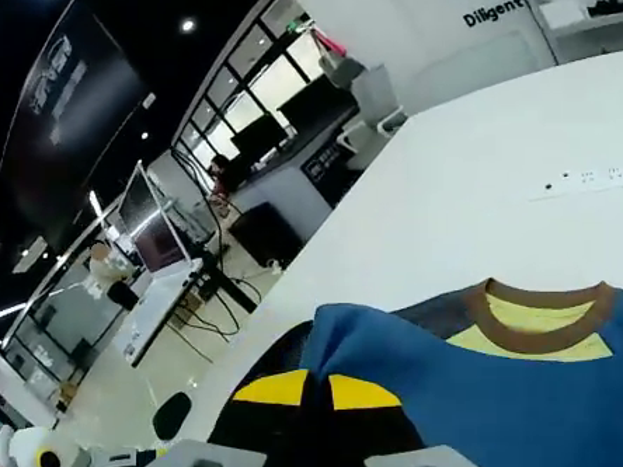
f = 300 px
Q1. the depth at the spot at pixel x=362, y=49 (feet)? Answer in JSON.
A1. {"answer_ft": 6.9}

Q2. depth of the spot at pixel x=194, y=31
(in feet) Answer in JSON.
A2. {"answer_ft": 9.6}

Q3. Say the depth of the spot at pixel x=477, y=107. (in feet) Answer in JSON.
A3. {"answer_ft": 2.1}

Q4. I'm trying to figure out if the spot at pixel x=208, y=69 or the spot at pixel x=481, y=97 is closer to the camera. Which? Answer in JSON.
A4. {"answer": "spot at pixel x=481, y=97"}

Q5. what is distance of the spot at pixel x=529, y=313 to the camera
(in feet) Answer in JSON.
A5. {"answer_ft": 0.7}

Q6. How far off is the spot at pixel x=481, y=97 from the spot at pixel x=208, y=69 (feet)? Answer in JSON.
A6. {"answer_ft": 14.6}

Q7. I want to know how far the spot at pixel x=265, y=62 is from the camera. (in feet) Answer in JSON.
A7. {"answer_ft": 11.4}

